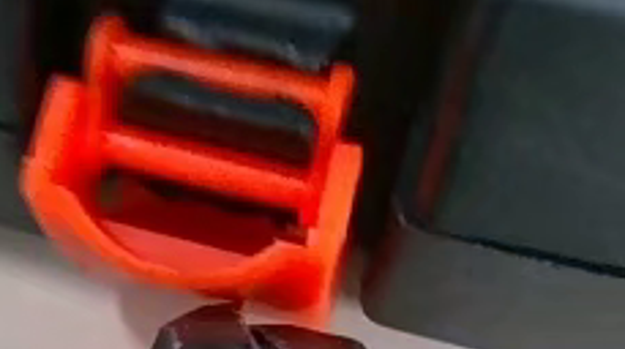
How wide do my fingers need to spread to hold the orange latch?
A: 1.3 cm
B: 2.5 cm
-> B
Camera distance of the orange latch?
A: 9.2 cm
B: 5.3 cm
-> A
